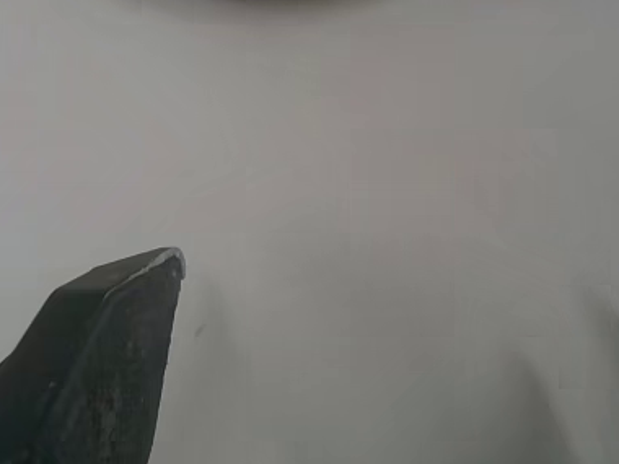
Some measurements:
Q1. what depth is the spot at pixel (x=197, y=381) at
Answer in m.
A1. approx. 0.119 meters

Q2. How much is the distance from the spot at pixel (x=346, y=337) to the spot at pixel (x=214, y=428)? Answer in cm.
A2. approx. 3.0 centimeters

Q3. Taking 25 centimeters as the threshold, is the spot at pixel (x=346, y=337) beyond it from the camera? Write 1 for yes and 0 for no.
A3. 0

